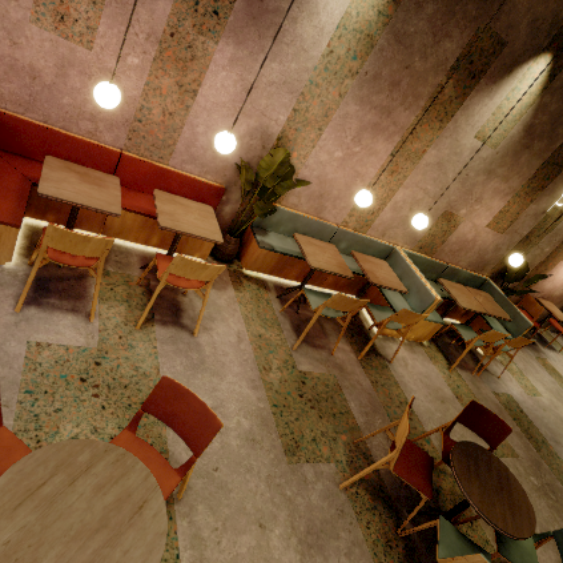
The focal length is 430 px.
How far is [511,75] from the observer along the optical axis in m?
5.17

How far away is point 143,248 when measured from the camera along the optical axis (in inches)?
184

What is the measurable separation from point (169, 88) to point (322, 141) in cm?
183

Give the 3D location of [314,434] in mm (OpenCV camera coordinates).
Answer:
(294, 1388, 3901)

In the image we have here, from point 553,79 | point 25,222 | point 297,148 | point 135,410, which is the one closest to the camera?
point 135,410

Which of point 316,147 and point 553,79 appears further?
point 553,79

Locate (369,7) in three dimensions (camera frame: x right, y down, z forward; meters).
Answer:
(0.85, -2.70, 4.17)

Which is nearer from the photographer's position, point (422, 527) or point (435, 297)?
point (422, 527)

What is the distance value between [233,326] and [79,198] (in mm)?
1919

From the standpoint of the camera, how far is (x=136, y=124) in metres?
4.25

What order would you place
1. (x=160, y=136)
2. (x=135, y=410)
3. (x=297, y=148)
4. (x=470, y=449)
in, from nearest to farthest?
1. (x=135, y=410)
2. (x=470, y=449)
3. (x=160, y=136)
4. (x=297, y=148)

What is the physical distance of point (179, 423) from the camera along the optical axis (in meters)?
2.48

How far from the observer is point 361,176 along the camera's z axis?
552cm

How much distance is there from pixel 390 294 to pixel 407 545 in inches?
125

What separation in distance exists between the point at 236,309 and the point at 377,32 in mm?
3242

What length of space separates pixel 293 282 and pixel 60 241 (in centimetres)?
327

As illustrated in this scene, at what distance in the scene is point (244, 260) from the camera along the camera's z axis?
5412mm

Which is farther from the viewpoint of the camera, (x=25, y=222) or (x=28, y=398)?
(x=25, y=222)

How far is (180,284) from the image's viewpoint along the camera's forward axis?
3.80 m

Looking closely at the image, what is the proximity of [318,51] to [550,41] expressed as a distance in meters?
2.89

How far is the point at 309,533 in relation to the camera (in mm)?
3145

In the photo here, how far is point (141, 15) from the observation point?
3.65 m

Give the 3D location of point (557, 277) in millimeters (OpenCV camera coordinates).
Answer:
(5458, -87, 8611)
